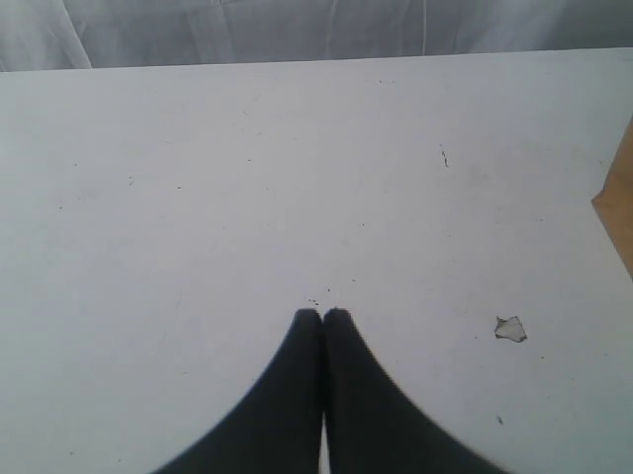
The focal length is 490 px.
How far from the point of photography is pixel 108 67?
0.769 metres

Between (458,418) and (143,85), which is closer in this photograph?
(458,418)

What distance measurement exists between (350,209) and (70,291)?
0.243 m

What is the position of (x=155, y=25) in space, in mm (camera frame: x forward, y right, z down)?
(728, -236, -282)

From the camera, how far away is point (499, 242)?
0.405 m

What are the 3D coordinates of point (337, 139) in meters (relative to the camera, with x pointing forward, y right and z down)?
(0.538, 0.025, -0.083)

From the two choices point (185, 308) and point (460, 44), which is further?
point (460, 44)

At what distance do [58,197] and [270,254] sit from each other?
0.235 meters

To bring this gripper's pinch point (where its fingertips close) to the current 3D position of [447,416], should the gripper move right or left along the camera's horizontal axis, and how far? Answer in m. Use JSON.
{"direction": "right", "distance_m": 0.078}

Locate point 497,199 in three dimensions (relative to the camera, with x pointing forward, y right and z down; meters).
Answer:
(0.447, 0.166, -0.014)

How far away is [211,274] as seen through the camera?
395 millimetres

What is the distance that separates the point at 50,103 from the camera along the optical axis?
640 millimetres

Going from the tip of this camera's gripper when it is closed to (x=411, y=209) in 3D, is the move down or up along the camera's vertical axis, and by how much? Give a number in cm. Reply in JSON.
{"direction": "up", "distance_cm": 3.6}

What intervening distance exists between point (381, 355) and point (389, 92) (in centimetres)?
38.4

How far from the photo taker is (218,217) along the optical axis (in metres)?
0.448

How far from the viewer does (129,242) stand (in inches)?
16.92

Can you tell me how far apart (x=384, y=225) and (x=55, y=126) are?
0.424 metres

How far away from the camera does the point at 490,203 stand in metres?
0.442

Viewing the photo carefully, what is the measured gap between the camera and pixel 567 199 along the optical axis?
0.442m

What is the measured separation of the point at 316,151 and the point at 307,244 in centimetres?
14.3

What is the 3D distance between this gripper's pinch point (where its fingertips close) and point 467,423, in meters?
0.215

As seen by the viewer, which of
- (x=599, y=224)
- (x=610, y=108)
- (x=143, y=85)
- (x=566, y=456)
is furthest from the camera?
(x=143, y=85)

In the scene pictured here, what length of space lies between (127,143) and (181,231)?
0.179 m

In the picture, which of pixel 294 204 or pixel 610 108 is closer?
pixel 294 204

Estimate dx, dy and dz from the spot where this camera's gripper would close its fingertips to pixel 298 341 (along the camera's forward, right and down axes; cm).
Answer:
(-2.2, -0.5, -0.6)

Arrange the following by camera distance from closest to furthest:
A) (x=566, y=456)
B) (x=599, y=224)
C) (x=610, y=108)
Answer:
(x=566, y=456) → (x=599, y=224) → (x=610, y=108)

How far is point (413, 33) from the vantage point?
731 mm
